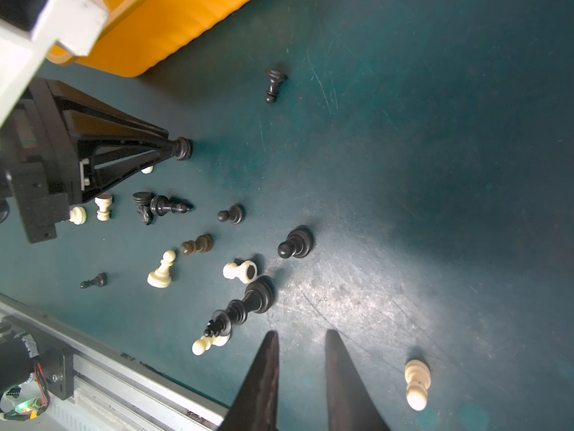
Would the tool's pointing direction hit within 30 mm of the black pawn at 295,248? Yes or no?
Yes.
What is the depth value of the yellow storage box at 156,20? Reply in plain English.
About 193 mm.
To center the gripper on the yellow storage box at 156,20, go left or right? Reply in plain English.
I'd say left.
